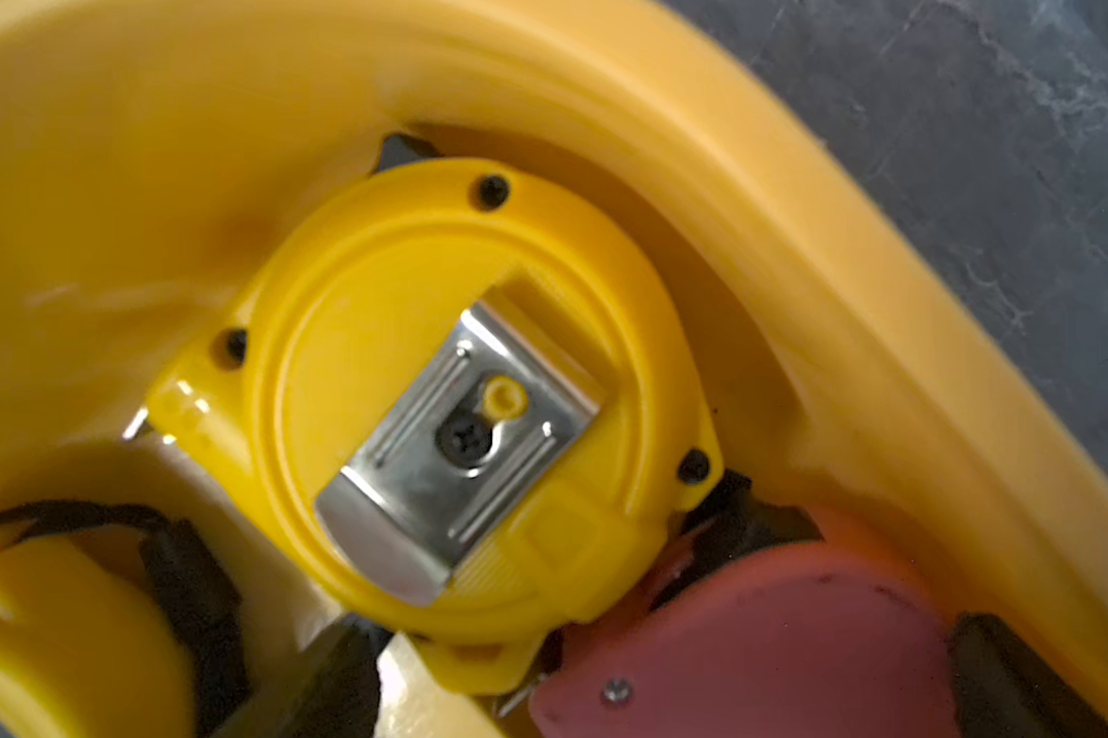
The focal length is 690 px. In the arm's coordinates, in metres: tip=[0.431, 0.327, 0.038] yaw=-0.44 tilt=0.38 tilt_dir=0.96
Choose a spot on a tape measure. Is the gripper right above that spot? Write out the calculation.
Tape measure: at (435, 401)
Going straight down, the gripper lands at: (661, 679)
Gap right in the picture ≈ -0.027 m
Gap up in the picture ≈ 0.039 m
Picture right, in the arm's axes = (cos(yaw), sin(yaw)) = (cos(-0.44), sin(-0.44)) = (0.905, -0.426)
Picture up, in the arm's axes = (-sin(yaw), cos(yaw)) = (0.426, 0.905)
Move = gap right × picture right + gap up × picture up = -0.027 × (0.905, -0.426) + 0.039 × (0.426, 0.905) = (-0.008, 0.047) m
Target = tip + move = (0.431, 0.327) + (-0.008, 0.047) = (0.423, 0.374) m
Length of the move = √((-0.008)² + 0.047²) = 0.048 m
Lined up (within 0.02 m)? 0.048 ≥ 0.02, so no
